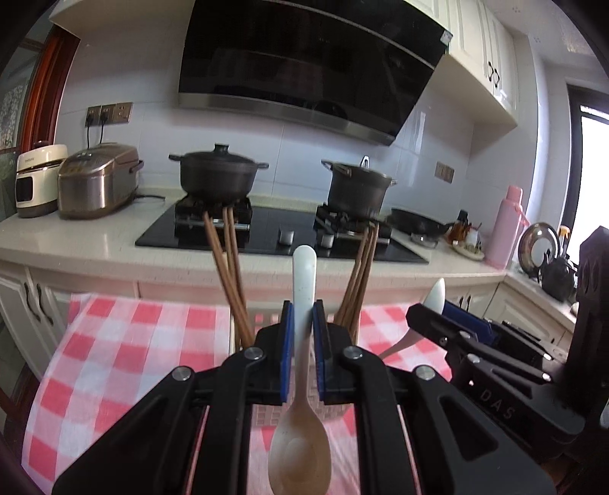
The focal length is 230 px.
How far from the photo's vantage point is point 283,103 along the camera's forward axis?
73.3 centimetres

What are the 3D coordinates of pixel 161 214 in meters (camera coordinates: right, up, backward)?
(-0.435, 0.112, -0.620)

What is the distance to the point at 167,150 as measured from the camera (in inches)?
30.37

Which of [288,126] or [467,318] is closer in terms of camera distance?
[467,318]

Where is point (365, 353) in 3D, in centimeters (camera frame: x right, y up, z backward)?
(2.3, -3.7, -7.8)

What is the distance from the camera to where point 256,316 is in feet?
0.810

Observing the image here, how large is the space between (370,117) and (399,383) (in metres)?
0.976

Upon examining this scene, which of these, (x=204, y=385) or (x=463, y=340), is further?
(x=463, y=340)

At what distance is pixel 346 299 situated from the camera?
10.47 inches

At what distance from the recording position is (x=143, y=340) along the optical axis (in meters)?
0.307

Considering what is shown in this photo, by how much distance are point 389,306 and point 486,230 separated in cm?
95.7

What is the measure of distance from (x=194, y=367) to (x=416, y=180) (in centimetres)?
128.4

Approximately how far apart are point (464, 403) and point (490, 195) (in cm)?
153.4

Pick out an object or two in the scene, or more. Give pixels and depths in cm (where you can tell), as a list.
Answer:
- pale spoon (305, 267): 12.5 cm
- white mesh basket (267, 413)

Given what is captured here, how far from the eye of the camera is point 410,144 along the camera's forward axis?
105.3 centimetres

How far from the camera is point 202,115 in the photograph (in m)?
0.759

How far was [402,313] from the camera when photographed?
1.802 feet
